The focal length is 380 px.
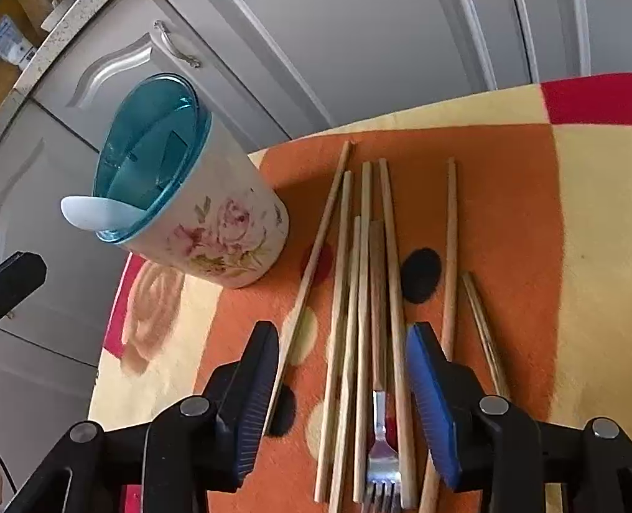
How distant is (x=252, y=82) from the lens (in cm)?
58.3

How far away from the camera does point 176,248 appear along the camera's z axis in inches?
9.40

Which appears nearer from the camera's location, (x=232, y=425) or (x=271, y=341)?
(x=232, y=425)

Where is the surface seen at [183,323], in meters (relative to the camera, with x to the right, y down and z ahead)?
(-0.121, 0.061, 0.332)

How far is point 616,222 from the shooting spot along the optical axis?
175mm

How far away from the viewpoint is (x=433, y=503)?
0.166 meters

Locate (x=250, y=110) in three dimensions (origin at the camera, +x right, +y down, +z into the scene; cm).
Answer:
(-11.9, -26.1, 64.6)

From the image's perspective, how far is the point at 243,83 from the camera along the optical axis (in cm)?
58.9

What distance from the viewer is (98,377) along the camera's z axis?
373mm

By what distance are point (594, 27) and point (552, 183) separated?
1.308ft

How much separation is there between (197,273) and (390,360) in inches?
6.00

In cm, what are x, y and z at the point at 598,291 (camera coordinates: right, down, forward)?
(15.4, 2.1, 16.9)

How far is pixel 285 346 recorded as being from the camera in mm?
262

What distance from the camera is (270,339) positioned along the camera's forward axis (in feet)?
0.377

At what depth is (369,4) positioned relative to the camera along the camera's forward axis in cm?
42.7

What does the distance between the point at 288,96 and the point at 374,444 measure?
22.07 inches

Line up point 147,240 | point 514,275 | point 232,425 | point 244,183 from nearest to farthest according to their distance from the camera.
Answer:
point 232,425, point 514,275, point 147,240, point 244,183

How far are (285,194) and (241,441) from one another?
0.273 metres

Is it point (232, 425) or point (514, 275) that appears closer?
point (232, 425)

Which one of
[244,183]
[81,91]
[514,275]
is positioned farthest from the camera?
[81,91]

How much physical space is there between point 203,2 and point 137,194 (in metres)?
0.358

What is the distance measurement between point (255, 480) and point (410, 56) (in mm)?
551
